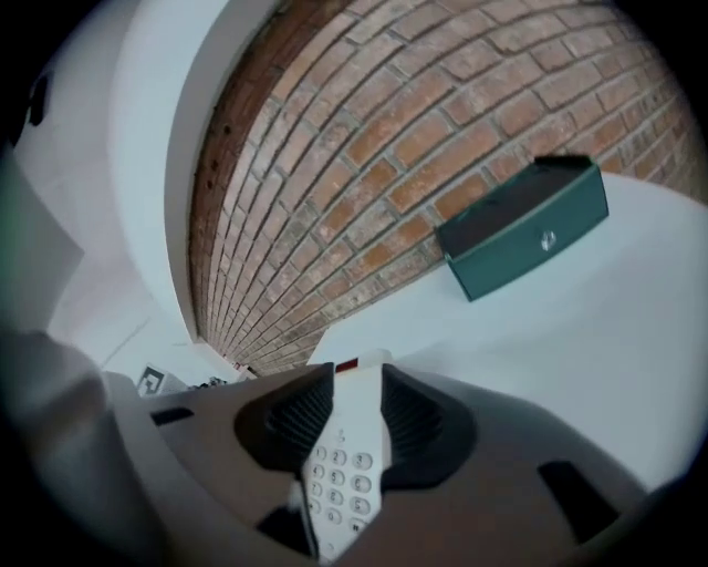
### Along the viewing direction, how far away is the spot at pixel (498, 189)?
217 mm

### Find out if the spot at pixel (216, 326) is farther than 800 mm from the camera
Write 1 for yes and 0 for no.
1

### How far is the spot at pixel (218, 214) beyond the spot at pixel (445, 276) as seen from the camera?
154 mm

### Depth of the spot at pixel (379, 311) from the viewer?
407 mm

### Let me know the depth of the spot at pixel (272, 148).
301 mm

### So how far away from us is the spot at pixel (280, 313) in this picture?
642 mm

### How far is the spot at pixel (272, 148) away from the spot at pixel (218, 214)?
337 mm

